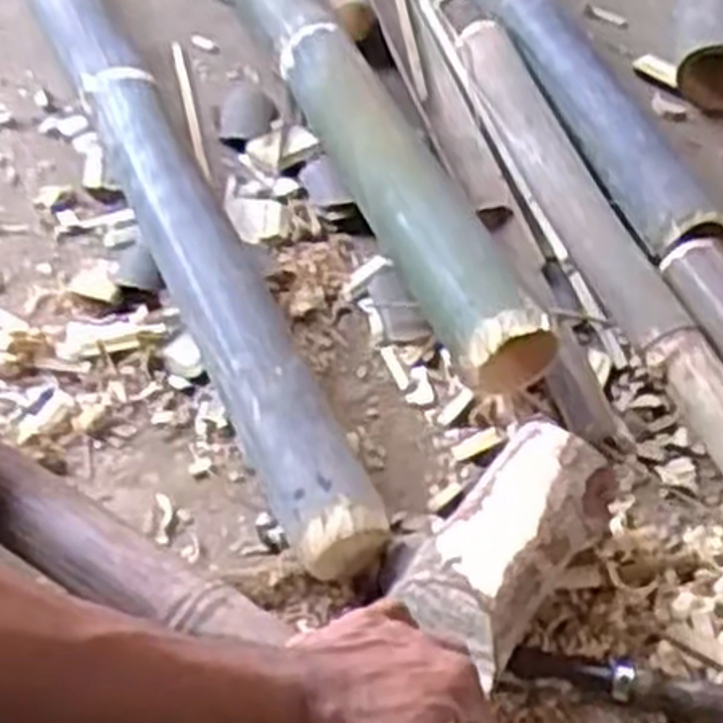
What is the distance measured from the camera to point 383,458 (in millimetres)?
805

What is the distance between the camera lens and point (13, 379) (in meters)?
0.83

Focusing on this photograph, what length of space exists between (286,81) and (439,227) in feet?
0.79

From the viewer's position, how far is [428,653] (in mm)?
557

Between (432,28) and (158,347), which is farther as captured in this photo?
(432,28)

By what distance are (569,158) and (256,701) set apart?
1.824 feet

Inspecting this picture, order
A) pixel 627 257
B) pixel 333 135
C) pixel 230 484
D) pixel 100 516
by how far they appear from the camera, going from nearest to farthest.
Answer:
pixel 100 516 → pixel 230 484 → pixel 627 257 → pixel 333 135

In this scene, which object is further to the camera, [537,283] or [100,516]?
[537,283]

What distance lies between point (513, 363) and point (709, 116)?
384 millimetres

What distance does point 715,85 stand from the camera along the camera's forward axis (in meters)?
1.00

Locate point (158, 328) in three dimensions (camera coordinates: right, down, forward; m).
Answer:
(-0.149, -0.024, 0.852)

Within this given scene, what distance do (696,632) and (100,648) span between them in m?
0.40

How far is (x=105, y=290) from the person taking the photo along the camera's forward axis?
34.38 inches

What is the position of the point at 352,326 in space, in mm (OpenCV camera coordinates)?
(-7, -26, 877)

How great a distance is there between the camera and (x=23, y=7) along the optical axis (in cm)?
108.4

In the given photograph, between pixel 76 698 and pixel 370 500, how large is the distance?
28.8cm

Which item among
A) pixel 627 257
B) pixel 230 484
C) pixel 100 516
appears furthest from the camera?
pixel 627 257

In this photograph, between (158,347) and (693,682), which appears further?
(158,347)

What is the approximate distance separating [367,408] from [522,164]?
24.6 centimetres

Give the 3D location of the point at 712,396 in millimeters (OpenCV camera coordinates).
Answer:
(236, 23, 777)

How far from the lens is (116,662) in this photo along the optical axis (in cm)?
46.3

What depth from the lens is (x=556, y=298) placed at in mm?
878

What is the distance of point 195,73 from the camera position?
1.03 metres
